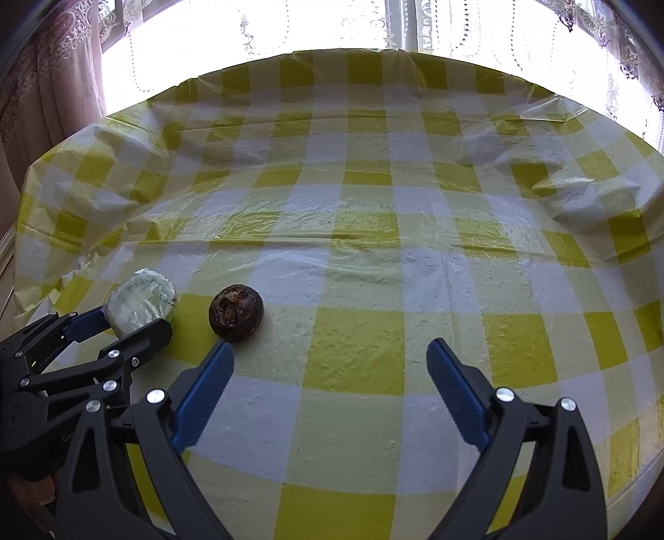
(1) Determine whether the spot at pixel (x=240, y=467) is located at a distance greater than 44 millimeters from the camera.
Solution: Yes.
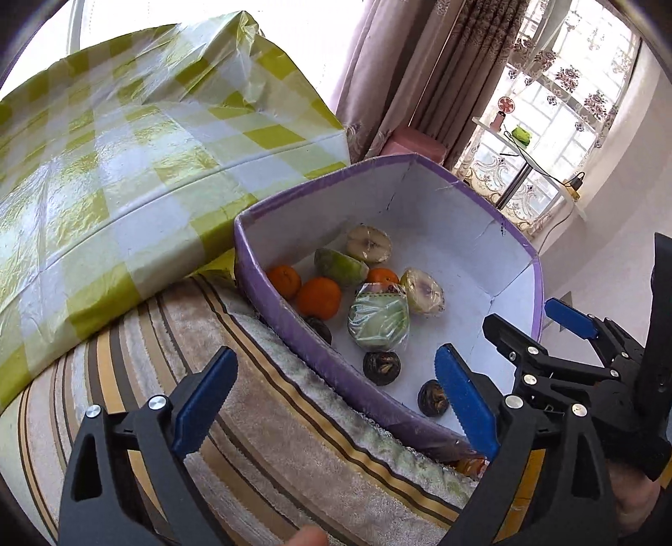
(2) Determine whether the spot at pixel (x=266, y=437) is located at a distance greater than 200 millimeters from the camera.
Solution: No.
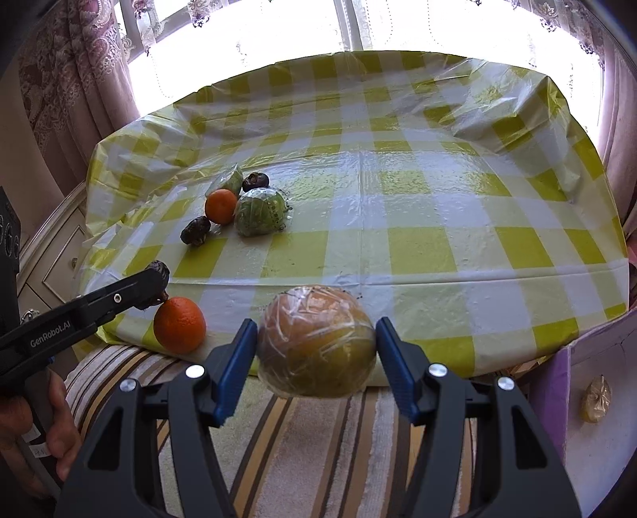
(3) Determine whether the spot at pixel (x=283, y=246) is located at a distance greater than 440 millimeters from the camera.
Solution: No.
